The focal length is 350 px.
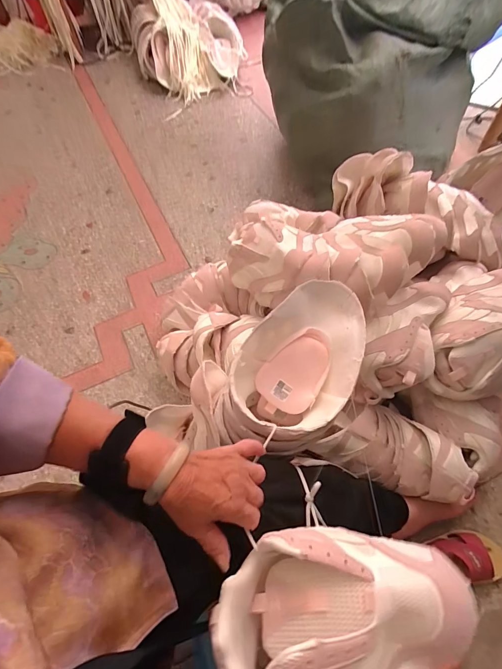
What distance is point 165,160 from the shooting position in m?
1.31

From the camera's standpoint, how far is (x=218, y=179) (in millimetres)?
1235

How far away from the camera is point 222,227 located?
3.719 feet

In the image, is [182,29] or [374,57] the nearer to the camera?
[374,57]

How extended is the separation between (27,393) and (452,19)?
3.691 feet

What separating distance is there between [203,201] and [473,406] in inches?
37.56

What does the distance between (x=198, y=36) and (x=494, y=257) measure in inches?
56.28

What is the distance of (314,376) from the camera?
1.632ft

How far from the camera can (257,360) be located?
0.50 meters

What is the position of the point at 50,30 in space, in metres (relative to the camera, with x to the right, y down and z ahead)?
(-0.806, -1.202, 1.567)

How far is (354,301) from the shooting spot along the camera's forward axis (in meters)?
0.51

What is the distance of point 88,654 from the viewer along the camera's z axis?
0.781ft

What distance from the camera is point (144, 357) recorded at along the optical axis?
2.947 feet

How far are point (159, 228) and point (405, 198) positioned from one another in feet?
2.36

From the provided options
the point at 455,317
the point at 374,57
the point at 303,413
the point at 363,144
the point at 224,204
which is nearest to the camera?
the point at 303,413

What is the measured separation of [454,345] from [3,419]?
62.8cm

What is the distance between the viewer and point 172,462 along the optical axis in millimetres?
316

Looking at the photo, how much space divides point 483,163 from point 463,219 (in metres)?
0.20

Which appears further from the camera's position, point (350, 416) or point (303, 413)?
point (350, 416)

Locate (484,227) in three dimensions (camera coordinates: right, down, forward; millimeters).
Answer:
(473, -209, 738)

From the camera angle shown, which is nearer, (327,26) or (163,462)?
(163,462)

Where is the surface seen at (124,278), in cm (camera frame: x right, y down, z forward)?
(-36.2, -15.1, 104.0)

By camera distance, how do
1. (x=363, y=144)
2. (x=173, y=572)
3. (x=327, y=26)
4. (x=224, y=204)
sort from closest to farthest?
(x=173, y=572) → (x=327, y=26) → (x=363, y=144) → (x=224, y=204)
